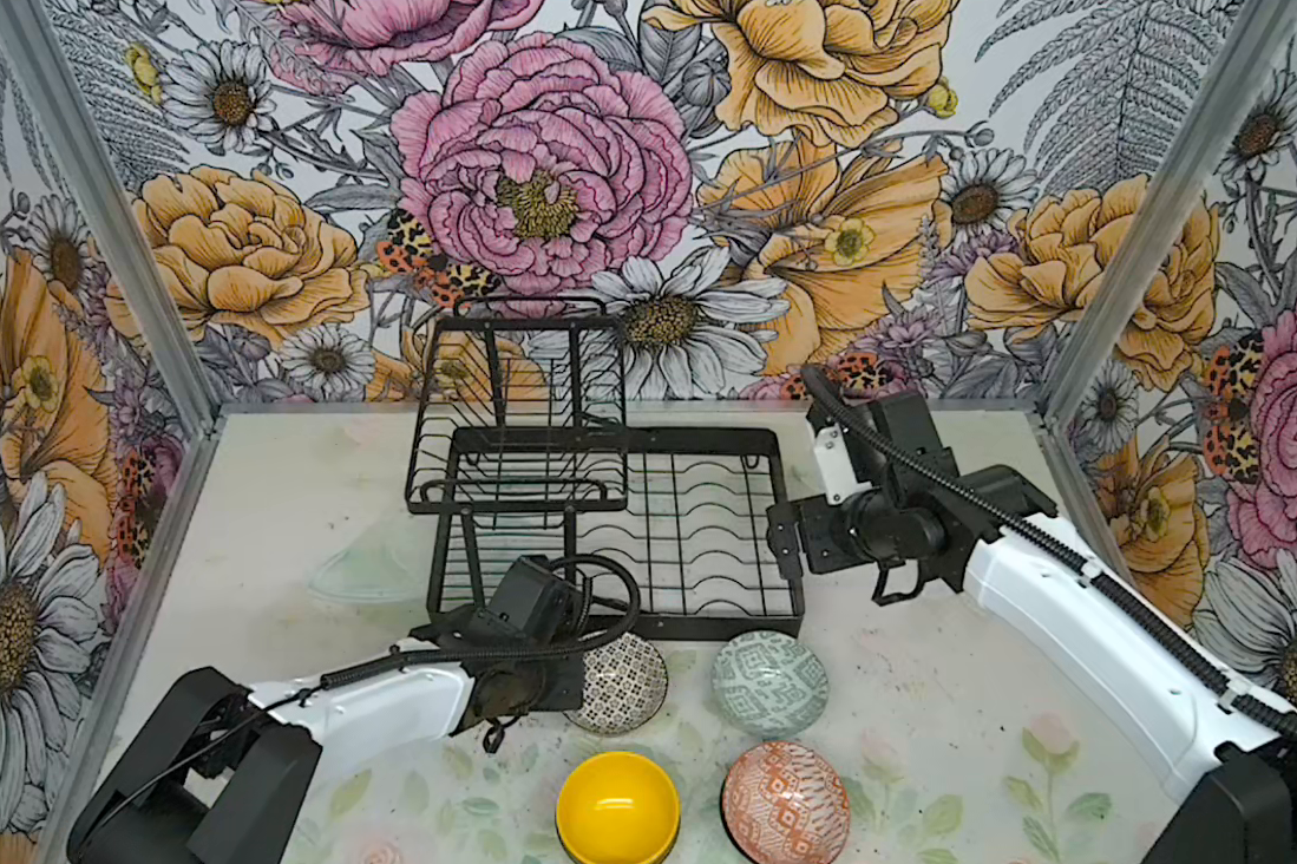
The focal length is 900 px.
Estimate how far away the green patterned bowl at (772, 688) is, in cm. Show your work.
Physical size ≈ 11.7 cm
Endpoints: (731, 647), (813, 728)
Apparent size = √((813 - 731)² + (728 - 647)²) = 115 px
Depth = focal length × physical size / apparent size = 900 × 11.7 / 115 = 91.6 cm
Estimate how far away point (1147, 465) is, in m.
1.091
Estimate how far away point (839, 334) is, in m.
1.192
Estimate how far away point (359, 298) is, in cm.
114.2
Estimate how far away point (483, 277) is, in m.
1.122
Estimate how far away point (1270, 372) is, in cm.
89.4
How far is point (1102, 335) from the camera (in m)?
1.158
